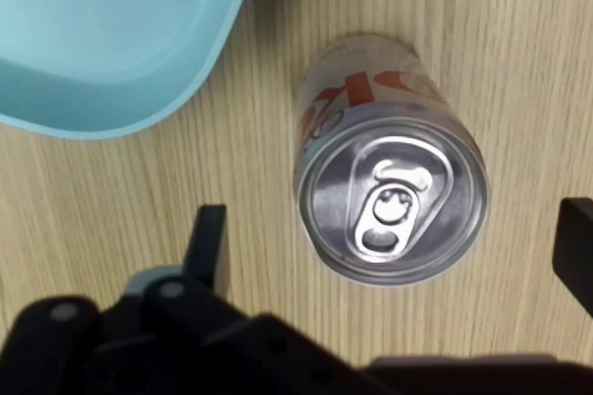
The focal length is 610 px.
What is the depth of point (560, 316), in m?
0.309
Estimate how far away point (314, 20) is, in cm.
25.7
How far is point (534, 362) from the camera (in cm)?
9.3
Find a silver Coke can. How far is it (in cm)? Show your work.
Pixel: (389, 169)
Opposite edges: (298, 202), (459, 122)
Span in the image = √((459 - 298)² + (202 - 122)²) = 180 px
Actual span ≈ 4.9 cm
Distance from the camera = focal length × actual span / span in the image = 610 × 4.9 / 180 = 16.6 cm
